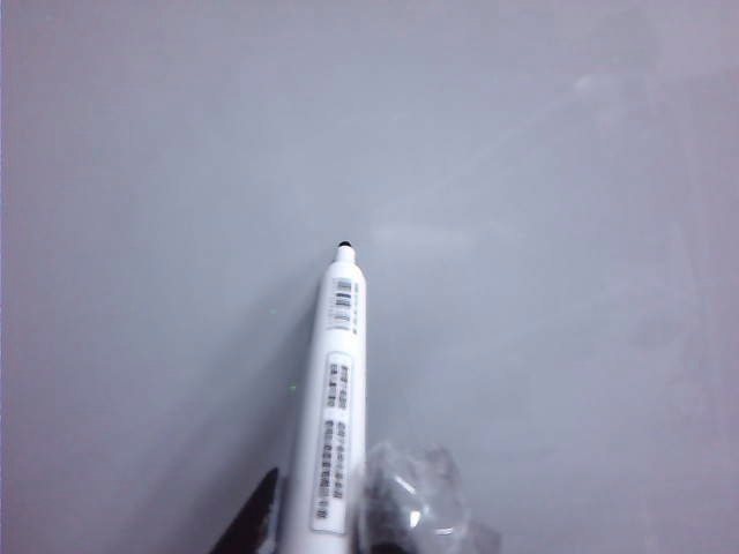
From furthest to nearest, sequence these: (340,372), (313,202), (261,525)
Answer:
(313,202), (340,372), (261,525)

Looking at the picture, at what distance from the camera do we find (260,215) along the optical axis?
0.555 feet

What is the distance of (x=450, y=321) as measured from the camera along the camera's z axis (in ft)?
0.56

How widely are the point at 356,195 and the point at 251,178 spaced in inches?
1.34

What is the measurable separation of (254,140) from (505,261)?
8.9cm

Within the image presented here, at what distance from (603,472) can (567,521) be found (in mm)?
20

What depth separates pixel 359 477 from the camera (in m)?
0.10

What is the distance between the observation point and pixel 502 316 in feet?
0.56

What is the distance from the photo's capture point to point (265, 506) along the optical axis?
85 mm

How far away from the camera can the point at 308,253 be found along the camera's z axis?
0.17 m

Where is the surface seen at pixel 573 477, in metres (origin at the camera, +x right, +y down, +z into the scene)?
(0.065, 0.067, 0.175)

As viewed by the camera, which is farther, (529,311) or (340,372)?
(529,311)

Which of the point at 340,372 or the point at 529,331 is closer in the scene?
the point at 340,372

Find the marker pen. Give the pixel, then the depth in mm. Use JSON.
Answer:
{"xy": [333, 404], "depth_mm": 114}

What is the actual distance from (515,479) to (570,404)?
31 millimetres

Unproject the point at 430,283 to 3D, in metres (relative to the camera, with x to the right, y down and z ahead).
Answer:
(0.018, 0.003, 0.171)

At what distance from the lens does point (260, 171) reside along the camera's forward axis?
0.17 meters

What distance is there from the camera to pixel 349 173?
16.8 centimetres
